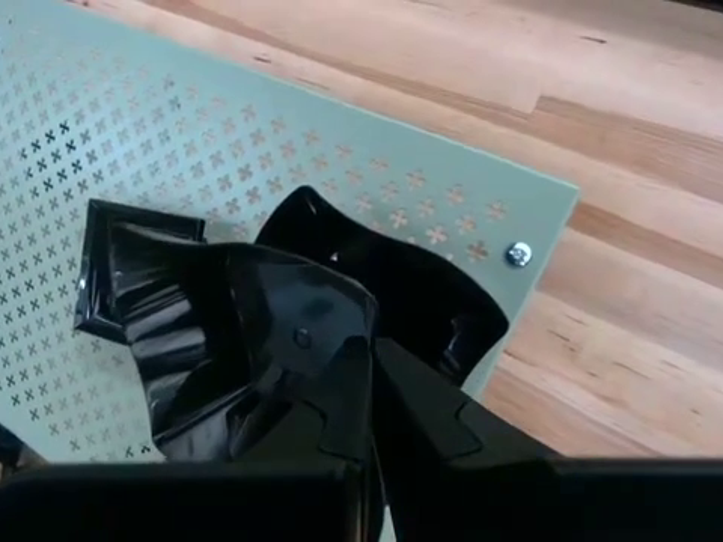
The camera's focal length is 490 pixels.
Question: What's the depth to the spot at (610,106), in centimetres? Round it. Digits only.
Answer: 31

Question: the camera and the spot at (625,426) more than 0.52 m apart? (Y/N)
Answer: N.

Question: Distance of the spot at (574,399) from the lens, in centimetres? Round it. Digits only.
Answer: 32

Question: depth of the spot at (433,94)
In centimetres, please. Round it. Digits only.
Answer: 34

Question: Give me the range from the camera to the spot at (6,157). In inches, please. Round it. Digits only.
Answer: 10

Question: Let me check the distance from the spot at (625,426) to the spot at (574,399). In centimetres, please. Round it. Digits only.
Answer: 3

